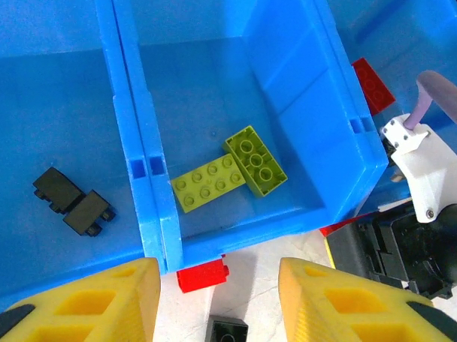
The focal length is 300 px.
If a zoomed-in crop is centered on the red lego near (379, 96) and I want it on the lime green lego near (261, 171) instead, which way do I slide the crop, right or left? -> left
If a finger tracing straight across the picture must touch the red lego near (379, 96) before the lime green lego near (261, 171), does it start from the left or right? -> right
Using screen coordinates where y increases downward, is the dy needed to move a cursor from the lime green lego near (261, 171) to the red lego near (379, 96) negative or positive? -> negative
